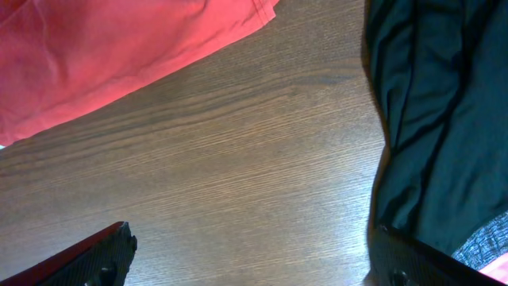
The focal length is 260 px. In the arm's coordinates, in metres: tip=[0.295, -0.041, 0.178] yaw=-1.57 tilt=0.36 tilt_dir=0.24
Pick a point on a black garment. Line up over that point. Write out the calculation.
Black garment: at (438, 39)
Where the gripper would land: (267, 160)
Offset right in the picture ≈ 0.157 m
Offset up in the picture ≈ 0.119 m
Picture right, in the arm's axes = (cos(yaw), sin(yaw)) = (cos(-1.57), sin(-1.57)) = (0.001, -1.000)
Picture up, in the arm's axes = (-sin(yaw), cos(yaw)) = (1.000, 0.001)
Move = offset right * picture right + offset up * picture up = 0.157 * (0.001, -1.000) + 0.119 * (1.000, 0.001) = (0.119, -0.157) m
Target = tip + move = (0.295, -0.041) + (0.119, -0.157) = (0.414, -0.198) m
Length of the move = sqrt(0.119^2 + (-0.157)^2) = 0.197 m
Lined up already (within 0.02 m)? 0.197 >= 0.02, so no
